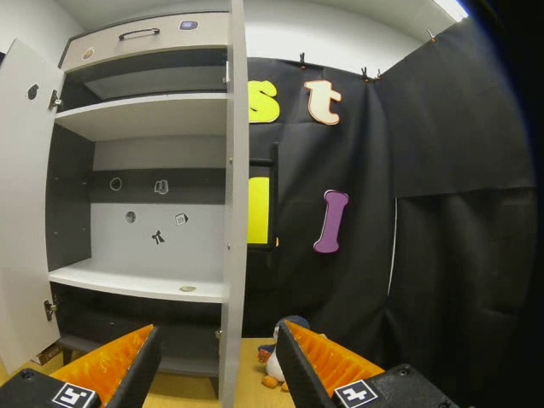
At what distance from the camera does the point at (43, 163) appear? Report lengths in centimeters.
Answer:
approximately 42.1 centimeters
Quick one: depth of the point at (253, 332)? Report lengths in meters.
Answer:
approximately 0.996 meters
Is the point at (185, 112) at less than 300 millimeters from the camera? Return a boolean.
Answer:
false
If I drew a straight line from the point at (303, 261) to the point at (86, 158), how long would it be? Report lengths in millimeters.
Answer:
approximately 942 millimeters
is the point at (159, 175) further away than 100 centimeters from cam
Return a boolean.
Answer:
false
